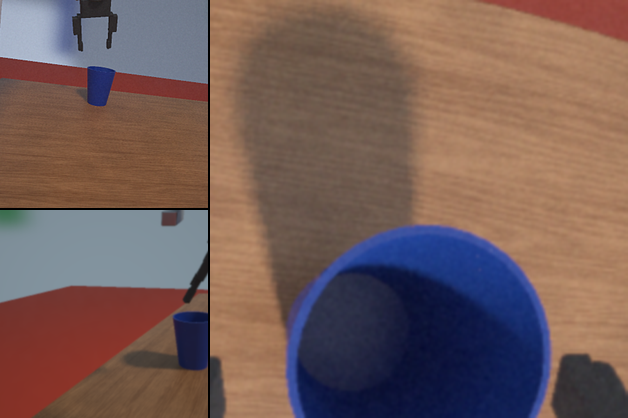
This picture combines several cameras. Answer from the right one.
How far is it from the cup @ <418, 361> over to the surface at <622, 26>? [centimeters] Reply in plain English.
Between the cup @ <418, 361> and the surface at <622, 26>, the distance is 105.8 cm.
Can you tell how far the surface at <289, 299> is from the camera? [centimeters] Reply in plain English.
The image puts the surface at <289, 299> at a depth of 30.0 cm.
which is deeper the cup @ <418, 361> or the surface at <622, 26>
Reply in plain English.
Between the cup @ <418, 361> and the surface at <622, 26>, the one lying at greater depth is the surface at <622, 26>.
